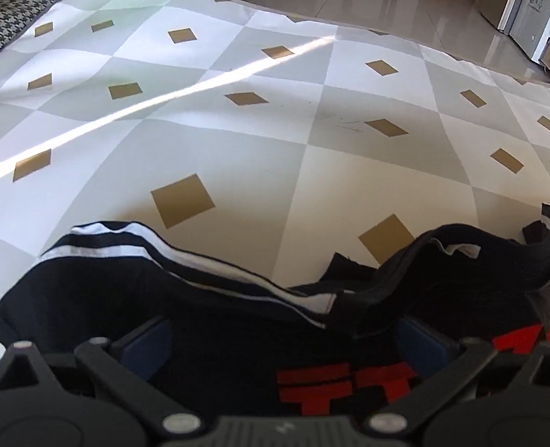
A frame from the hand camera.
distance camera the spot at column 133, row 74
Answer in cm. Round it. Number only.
46
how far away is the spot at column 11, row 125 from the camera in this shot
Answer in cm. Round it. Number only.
33
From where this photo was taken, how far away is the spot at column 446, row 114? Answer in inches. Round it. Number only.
18
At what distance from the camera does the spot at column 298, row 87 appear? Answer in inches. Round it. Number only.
18
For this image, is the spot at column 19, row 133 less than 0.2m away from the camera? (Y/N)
N.
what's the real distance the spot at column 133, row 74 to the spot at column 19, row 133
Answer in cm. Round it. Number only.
20
